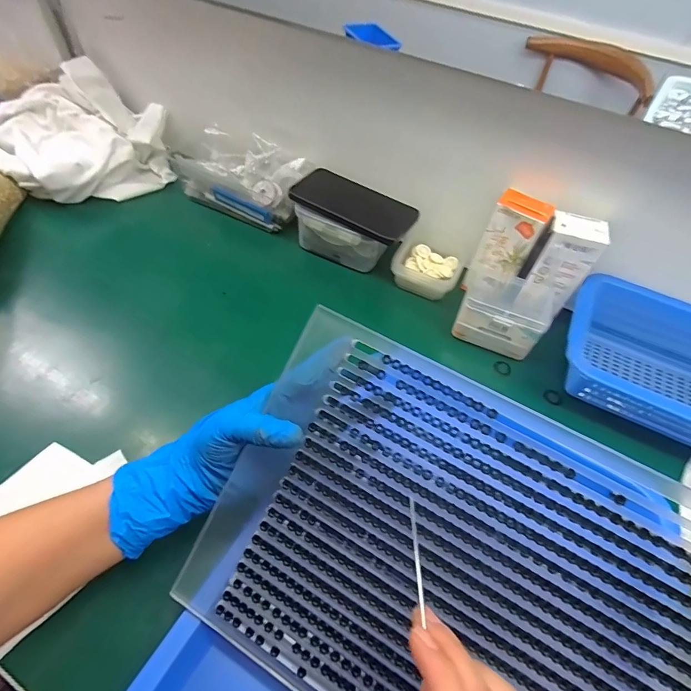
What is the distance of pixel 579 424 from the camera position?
422 mm

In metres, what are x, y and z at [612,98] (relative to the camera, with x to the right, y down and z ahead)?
(0.951, -0.881, 1.428)

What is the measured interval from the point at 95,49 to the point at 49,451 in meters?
0.61

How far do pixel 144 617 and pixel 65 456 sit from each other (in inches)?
6.30

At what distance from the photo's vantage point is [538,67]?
60.33 inches

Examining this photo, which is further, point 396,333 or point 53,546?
point 396,333

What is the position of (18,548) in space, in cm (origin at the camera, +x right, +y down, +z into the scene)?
(-21.4, 13.3, 26.3)

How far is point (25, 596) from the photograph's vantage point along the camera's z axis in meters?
0.27

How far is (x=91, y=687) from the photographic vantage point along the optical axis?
0.28 metres

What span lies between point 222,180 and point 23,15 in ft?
1.39

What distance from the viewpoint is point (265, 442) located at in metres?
0.26

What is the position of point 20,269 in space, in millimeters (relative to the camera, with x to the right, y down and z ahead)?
(-419, -99, 518)

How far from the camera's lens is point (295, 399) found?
0.29 meters

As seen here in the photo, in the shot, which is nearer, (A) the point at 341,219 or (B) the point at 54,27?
(A) the point at 341,219

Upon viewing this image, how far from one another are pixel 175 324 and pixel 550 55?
1716 mm

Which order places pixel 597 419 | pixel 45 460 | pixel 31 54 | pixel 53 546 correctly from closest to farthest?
pixel 53 546 < pixel 45 460 < pixel 597 419 < pixel 31 54

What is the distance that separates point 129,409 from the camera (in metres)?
0.60

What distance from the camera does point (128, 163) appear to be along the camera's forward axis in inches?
23.42

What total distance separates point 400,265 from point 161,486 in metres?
0.37

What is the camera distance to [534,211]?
1.419ft

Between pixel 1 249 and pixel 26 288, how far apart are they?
0.196 feet

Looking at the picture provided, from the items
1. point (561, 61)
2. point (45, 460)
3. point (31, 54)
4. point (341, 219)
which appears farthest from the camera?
point (561, 61)
